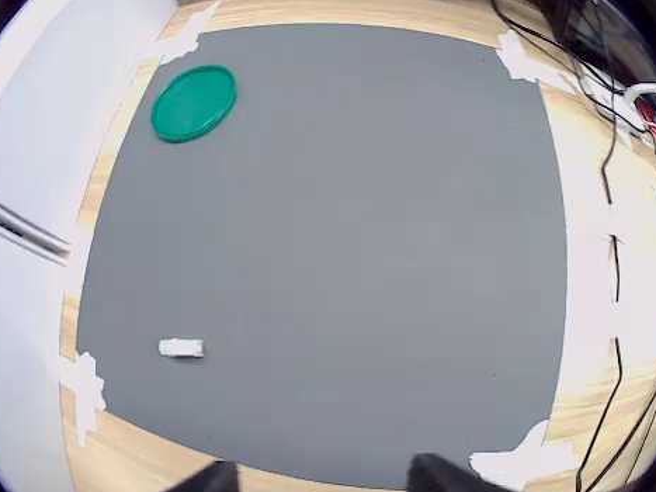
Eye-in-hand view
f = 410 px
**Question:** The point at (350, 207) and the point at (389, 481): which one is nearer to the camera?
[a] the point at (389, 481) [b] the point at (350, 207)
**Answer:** a

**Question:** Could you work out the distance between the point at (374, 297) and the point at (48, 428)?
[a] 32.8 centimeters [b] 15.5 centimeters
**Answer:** a

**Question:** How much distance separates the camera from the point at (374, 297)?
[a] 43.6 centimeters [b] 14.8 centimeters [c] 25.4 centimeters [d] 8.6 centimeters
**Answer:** c

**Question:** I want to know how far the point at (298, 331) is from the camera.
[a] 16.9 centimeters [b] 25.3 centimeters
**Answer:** b

